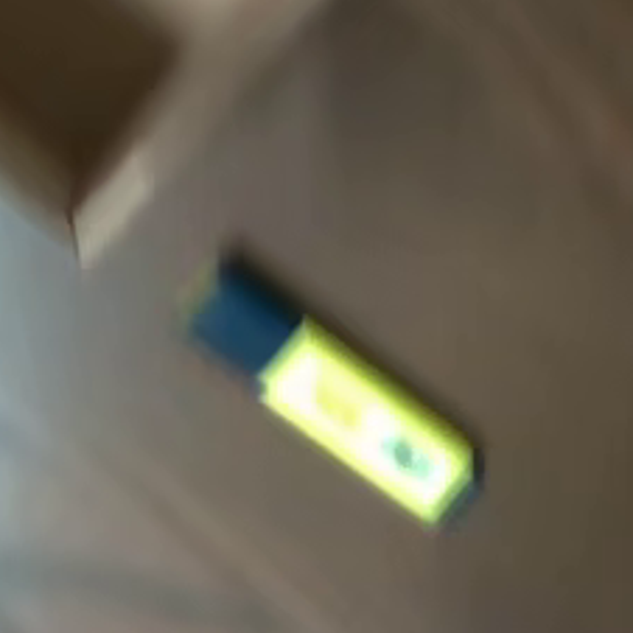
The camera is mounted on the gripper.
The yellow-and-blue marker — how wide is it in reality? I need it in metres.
0.036
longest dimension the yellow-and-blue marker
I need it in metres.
0.113
